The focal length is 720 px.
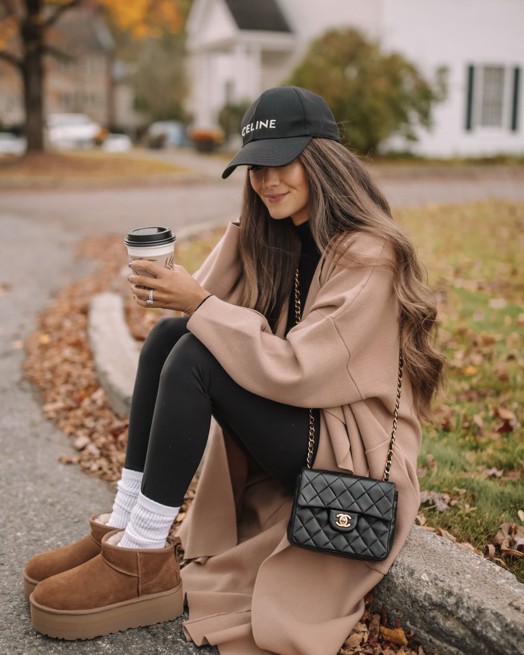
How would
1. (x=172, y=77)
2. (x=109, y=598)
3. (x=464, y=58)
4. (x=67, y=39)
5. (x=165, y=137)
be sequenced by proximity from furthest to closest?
(x=172, y=77) > (x=165, y=137) > (x=67, y=39) > (x=464, y=58) > (x=109, y=598)

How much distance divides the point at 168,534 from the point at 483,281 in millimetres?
4571

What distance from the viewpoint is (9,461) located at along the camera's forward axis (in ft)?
11.2

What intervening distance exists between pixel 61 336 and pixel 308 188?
3272 millimetres

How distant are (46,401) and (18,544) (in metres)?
1.53

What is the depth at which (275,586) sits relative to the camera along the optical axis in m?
2.18

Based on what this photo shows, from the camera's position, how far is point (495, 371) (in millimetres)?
4175

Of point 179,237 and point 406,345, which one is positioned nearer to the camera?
point 406,345

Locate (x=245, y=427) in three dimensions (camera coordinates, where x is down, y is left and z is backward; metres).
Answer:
(0.31, 0.05, -2.21)

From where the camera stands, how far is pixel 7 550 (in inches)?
104

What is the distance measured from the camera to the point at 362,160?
2.52 m

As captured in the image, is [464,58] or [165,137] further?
[165,137]

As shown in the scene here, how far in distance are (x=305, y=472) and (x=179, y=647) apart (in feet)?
2.16

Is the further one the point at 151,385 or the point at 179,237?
the point at 179,237

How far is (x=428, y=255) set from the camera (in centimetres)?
697

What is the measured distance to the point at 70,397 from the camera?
13.6 feet

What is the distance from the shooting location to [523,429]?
3471 mm

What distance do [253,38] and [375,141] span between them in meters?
6.20

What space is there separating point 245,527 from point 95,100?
5251cm

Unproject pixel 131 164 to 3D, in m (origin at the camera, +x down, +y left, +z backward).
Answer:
(-4.14, 3.31, -18.15)

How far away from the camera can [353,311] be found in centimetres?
212

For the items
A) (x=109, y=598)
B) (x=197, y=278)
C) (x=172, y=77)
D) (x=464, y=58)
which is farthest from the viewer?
(x=172, y=77)

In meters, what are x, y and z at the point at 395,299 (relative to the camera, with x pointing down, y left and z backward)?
(-0.09, -0.41, -2.21)
